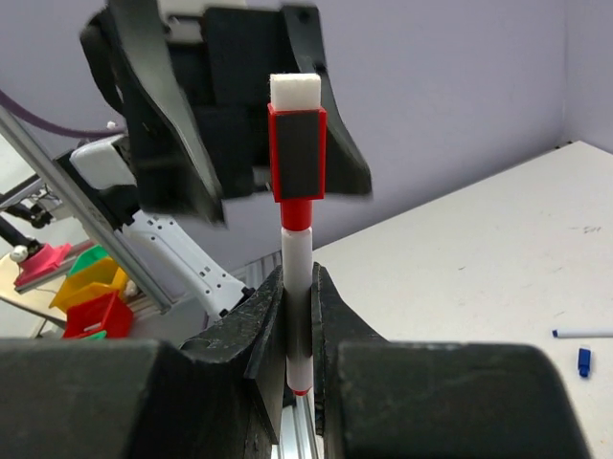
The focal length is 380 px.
Estimate how far from the lens pixel (156, 48) is. Don't use digits.
Sixteen centimetres
Could you figure out which of pixel (134, 290) and pixel (596, 104) is farther away?
Pixel (134, 290)
i need the depth for pixel (309, 164)
Don't use digits.
Ten centimetres
What's the distance from my viewpoint to pixel (434, 72)? Don't use digits.
Seventy-five centimetres
How far is pixel (54, 83) from me, looking through this camera? Don't use digits.
Sixty-four centimetres
Find the depth of pixel (102, 56). Don't use digits.
Twenty-four centimetres
Pixel (134, 290) to pixel (596, 104), how far? Don't use digits.
One hundred thirteen centimetres
